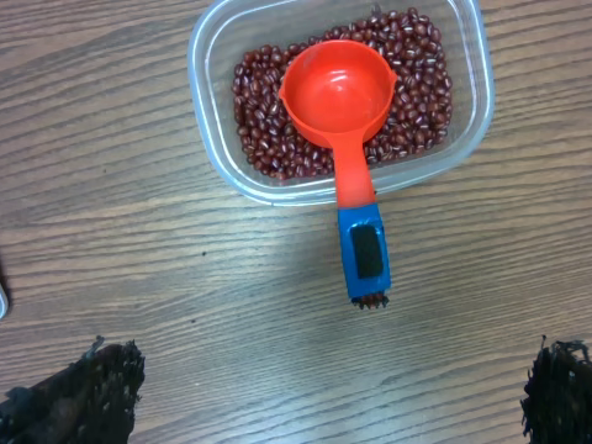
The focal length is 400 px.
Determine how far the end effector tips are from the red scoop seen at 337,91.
0.192m

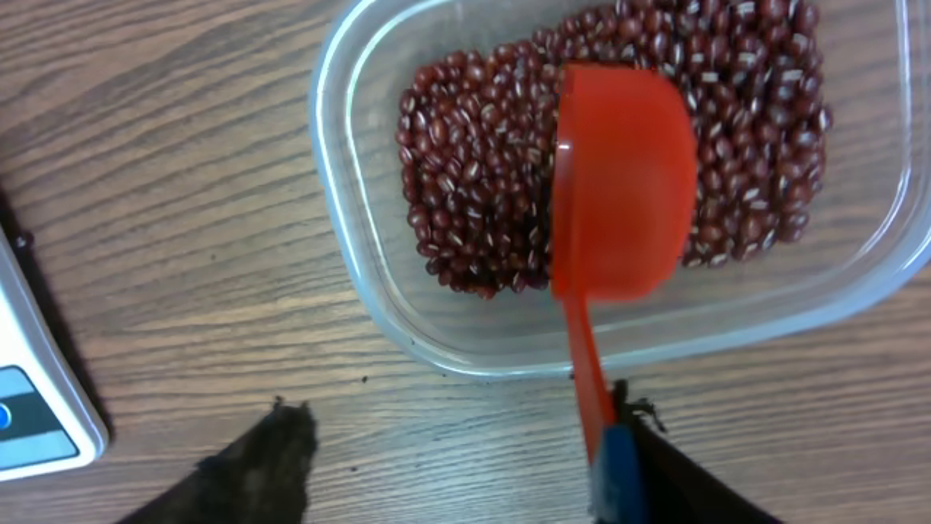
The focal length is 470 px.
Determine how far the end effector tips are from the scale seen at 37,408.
0.243m

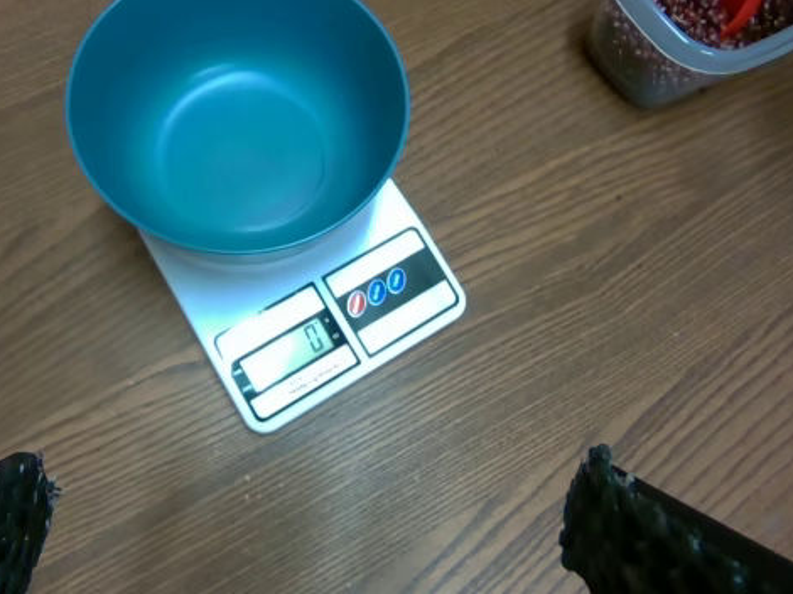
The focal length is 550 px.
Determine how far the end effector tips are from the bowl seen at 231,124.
0.273m

